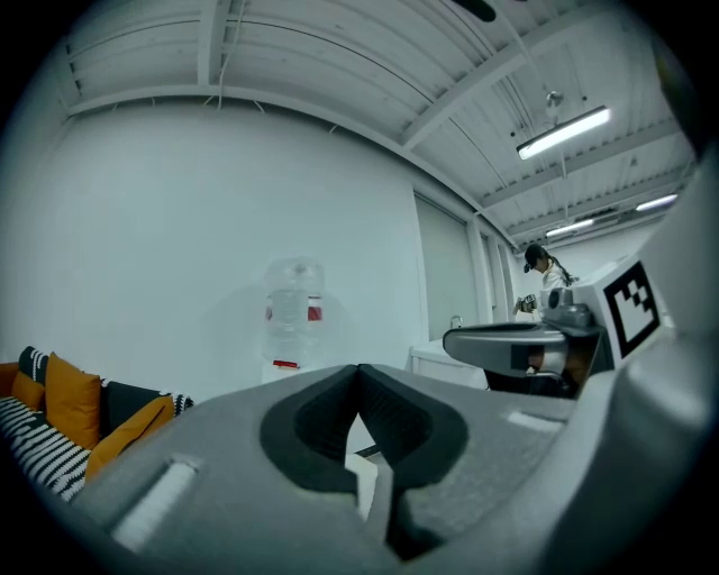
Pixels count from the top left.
Q: Quick one: depth of the surface at (x=476, y=307) in cm? Tell me briefly.
A: Somewhere near 231.6 cm.
Q: Identify whichever of the surface at (x=355, y=153) and the surface at (x=357, y=320) lies farther from the camera. Tell me briefly.
A: The surface at (x=355, y=153) is deeper.
Q: Which has the larger distance to the camera, the surface at (x=445, y=201) or the surface at (x=362, y=242)? Tell me briefly.
A: The surface at (x=445, y=201) is the more distant one.
Q: Between the surface at (x=355, y=153) and the surface at (x=346, y=272), how far is it in cm? Tell me briefly.
A: Best guess: 118.0 cm.
Q: Estimate the camera's range to the surface at (x=346, y=272). Use cm. Tell me briefly.
A: 108.3 cm from the camera.
Q: the depth at the surface at (x=338, y=288) in cm? Tell me briefly.
A: That's 103.4 cm.
Q: Please determine how far apart the surface at (x=476, y=307) and the surface at (x=338, y=288) are. Use cm. Tell me briefly.
A: Estimated: 235.2 cm.
